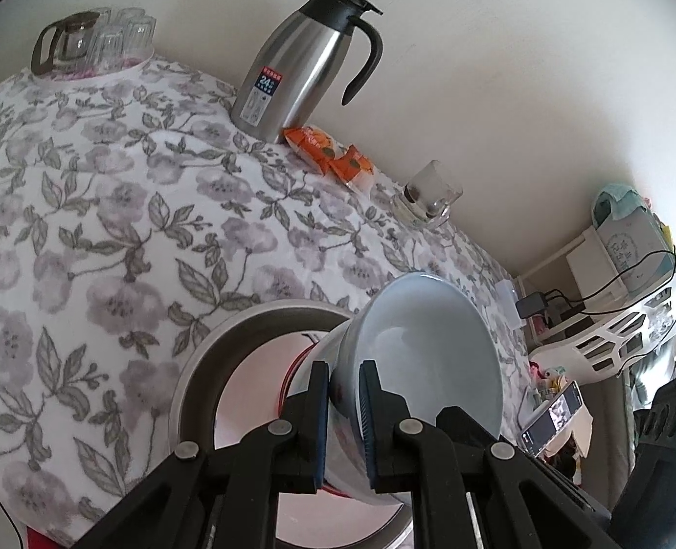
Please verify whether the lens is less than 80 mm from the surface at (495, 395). no
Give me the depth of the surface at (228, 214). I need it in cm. The depth of the surface at (228, 214) is 33 cm.
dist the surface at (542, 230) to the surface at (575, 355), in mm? The vector from the surface at (542, 230) to the surface at (575, 355) has a length of 338 mm.
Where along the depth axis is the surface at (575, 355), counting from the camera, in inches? Seen from the camera, the surface at (575, 355) lies at a depth of 22 in.
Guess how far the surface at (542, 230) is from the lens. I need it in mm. The surface at (542, 230) has a depth from the camera of 659 mm.
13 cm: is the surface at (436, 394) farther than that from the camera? yes
